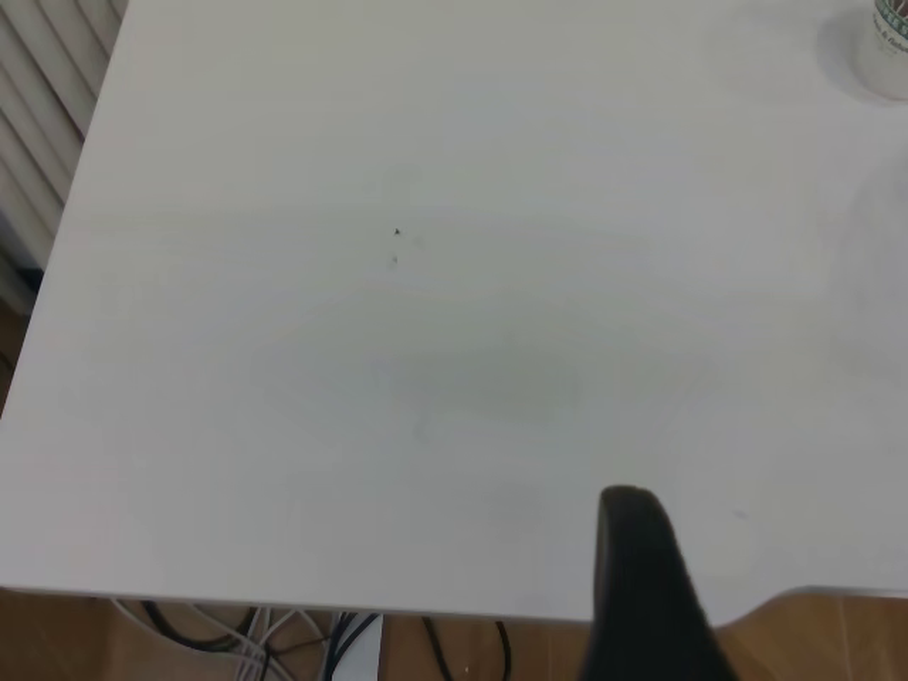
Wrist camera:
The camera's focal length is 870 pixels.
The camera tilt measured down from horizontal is 65 deg.
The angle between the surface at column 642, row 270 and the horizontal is 0 deg.
